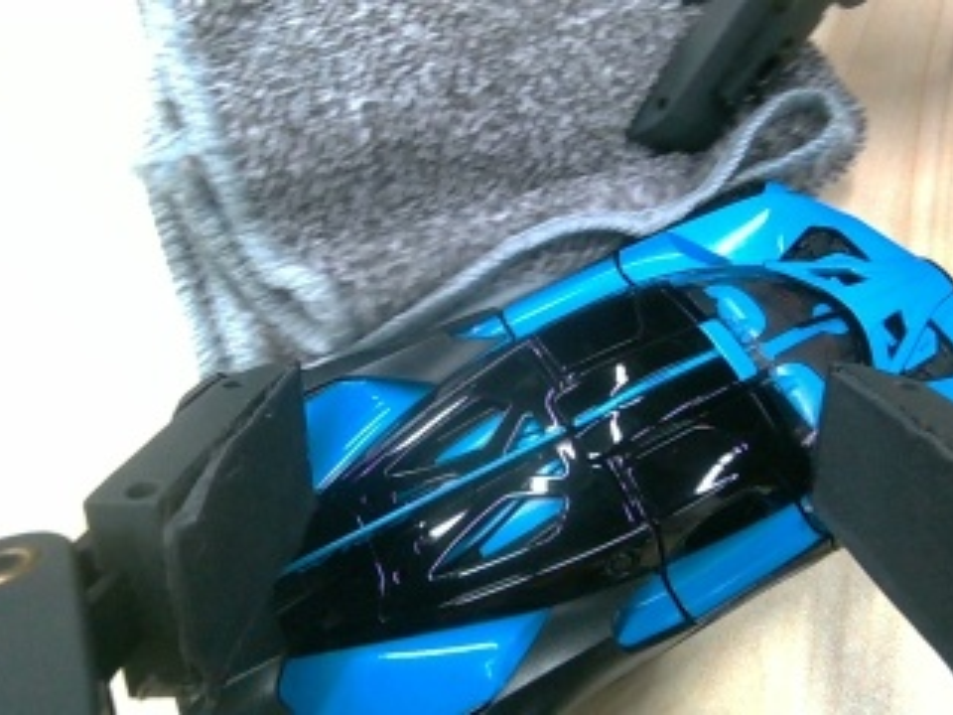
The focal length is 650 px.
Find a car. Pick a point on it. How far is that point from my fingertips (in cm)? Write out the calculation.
Where the fingertips would meet: pixel (552, 400), depth ≈ 11.4 cm
Car: pixel (561, 451), depth ≈ 10.1 cm
Forward = object depth − fingertip depth = 10.1 − 11.4 = -1.3 cm
Right of the fingertips ≈ 0.0 cm
Down from the fingertips ≈ 0.7 cm
Distance = √(forward² + right² + down²) = √((-1.3)² + 0.0² + 0.7²) = 1.5 cm
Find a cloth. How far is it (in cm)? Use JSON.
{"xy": [394, 168], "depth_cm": 12.8}
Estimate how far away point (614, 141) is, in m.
0.14
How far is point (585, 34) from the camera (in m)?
0.14
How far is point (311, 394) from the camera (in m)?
0.11
